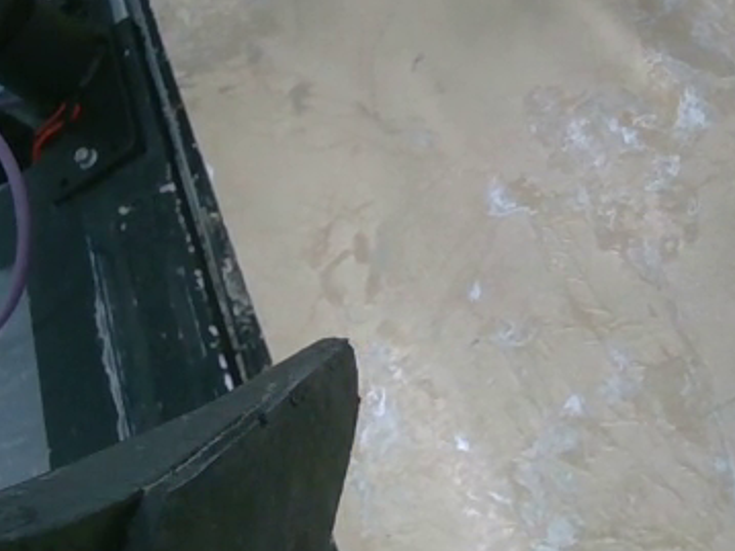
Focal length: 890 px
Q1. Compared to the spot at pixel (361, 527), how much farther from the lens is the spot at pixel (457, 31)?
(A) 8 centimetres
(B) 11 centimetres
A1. (A)

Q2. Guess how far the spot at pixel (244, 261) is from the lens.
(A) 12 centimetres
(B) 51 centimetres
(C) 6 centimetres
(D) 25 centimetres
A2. (B)

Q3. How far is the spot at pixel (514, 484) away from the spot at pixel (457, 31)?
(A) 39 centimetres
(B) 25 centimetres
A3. (B)

